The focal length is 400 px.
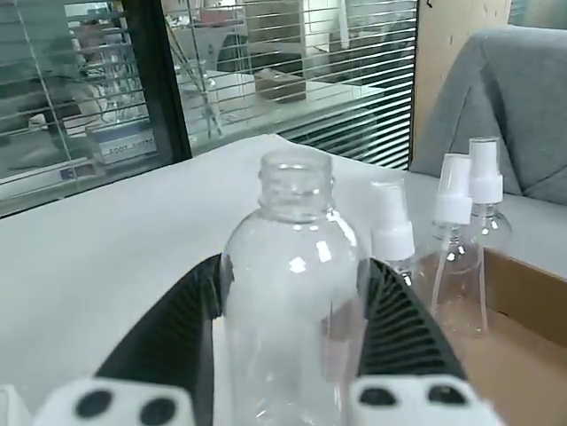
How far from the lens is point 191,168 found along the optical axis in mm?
677

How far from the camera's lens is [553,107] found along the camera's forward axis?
1.307ft

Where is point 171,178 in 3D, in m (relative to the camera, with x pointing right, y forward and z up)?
(-0.191, 0.636, 0.055)

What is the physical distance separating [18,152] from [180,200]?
0.338m

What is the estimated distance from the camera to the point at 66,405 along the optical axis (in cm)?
7.0

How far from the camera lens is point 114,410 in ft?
0.225

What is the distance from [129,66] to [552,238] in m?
0.707

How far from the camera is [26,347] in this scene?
1.066 feet

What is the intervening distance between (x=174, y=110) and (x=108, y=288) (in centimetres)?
47.7

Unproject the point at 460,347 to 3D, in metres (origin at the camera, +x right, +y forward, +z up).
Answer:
(0.128, 0.304, -0.102)

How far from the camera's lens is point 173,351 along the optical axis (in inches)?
3.59

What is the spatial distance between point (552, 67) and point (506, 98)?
0.051 meters

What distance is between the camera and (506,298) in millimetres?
308

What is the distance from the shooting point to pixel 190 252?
445 mm

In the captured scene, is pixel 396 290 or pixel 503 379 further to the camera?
pixel 503 379

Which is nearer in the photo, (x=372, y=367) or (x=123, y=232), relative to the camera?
(x=372, y=367)

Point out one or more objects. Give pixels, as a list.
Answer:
- clear uncapped bottle (291, 292)

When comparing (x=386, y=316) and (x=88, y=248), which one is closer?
(x=386, y=316)
